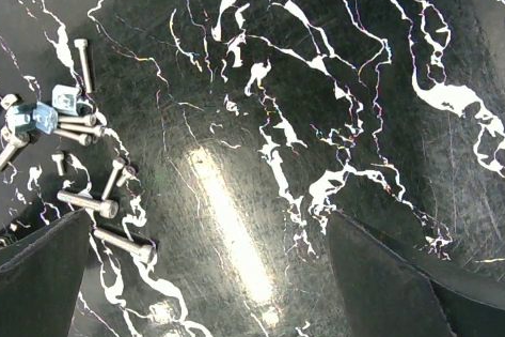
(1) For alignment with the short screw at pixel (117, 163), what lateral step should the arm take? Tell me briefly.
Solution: About 6.2 centimeters left.
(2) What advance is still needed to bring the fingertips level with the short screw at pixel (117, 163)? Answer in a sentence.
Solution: I'd say 10.6 centimeters.
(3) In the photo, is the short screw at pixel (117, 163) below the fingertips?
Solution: No.
